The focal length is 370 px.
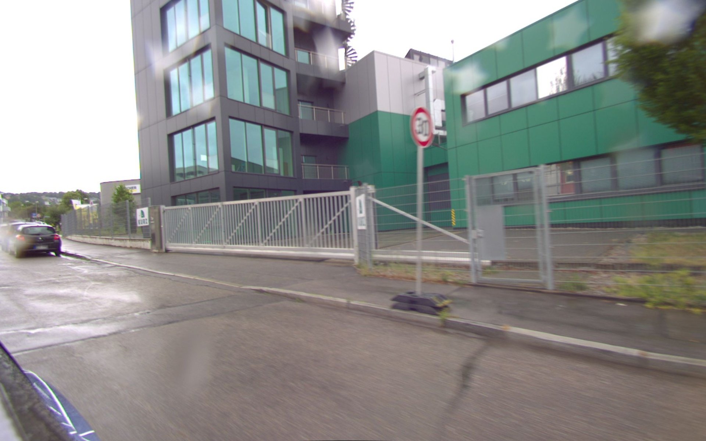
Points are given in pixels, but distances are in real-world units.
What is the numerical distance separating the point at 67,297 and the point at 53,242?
12.2 m

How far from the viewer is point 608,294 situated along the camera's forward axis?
584 cm

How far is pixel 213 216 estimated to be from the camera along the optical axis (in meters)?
15.0

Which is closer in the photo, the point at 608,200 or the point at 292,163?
the point at 608,200

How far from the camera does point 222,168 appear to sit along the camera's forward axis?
68.5 feet

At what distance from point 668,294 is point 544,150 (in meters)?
10.5

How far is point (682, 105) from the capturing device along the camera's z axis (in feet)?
25.6

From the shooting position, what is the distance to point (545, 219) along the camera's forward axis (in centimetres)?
632

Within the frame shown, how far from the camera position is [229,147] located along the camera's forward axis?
21063mm

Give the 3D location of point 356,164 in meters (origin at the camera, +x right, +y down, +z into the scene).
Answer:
(0.71, -3.98, 27.66)

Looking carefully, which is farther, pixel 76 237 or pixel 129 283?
pixel 76 237

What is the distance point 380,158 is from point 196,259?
14.8 m

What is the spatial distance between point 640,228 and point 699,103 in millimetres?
5853

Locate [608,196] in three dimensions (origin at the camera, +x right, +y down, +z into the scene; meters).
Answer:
(9.23, -0.78, 12.96)

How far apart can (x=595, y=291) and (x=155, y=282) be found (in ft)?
32.2

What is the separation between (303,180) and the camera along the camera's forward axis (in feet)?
85.8

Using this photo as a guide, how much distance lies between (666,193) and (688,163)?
3.35 feet

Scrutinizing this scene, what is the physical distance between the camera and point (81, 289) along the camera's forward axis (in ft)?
28.0

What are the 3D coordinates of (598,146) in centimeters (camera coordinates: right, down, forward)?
(902, -254, 1318)

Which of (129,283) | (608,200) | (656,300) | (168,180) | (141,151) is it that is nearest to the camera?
(656,300)

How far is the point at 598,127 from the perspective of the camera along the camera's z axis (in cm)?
1310

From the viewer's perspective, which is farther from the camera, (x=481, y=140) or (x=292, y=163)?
(x=292, y=163)

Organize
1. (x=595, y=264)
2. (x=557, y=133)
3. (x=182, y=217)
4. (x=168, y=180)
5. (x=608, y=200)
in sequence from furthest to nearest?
(x=168, y=180)
(x=182, y=217)
(x=557, y=133)
(x=608, y=200)
(x=595, y=264)
